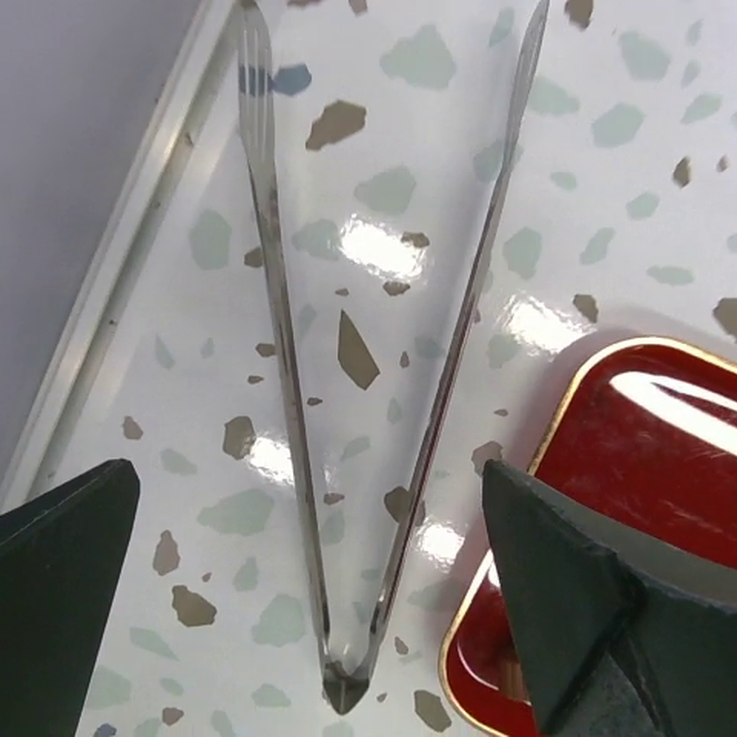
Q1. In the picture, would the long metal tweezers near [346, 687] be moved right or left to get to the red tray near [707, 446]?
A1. Right.

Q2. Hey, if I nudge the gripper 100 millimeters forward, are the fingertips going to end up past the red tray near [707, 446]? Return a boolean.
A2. True

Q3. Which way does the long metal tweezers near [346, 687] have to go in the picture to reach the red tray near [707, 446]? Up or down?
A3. Up.

